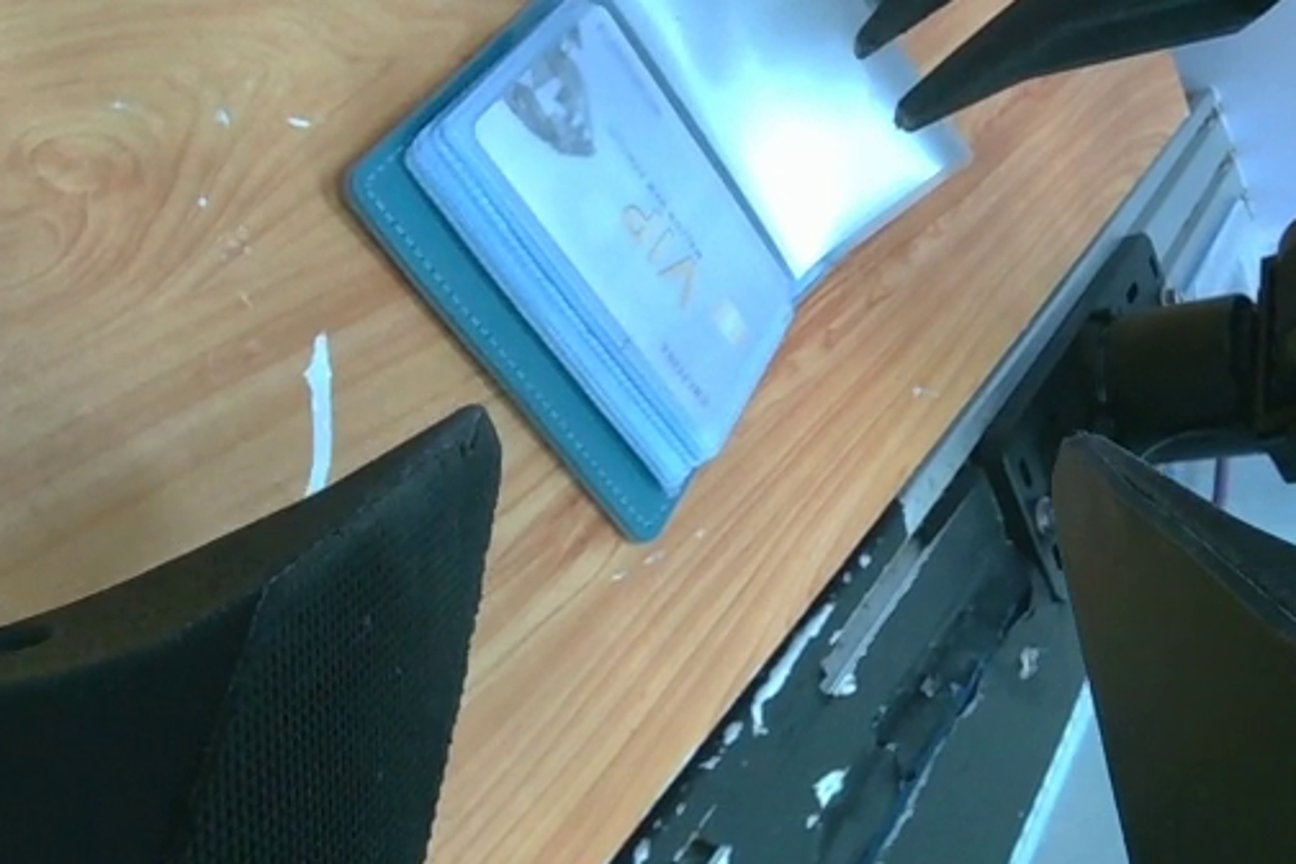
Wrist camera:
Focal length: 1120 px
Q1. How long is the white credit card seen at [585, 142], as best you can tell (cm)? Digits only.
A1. 9

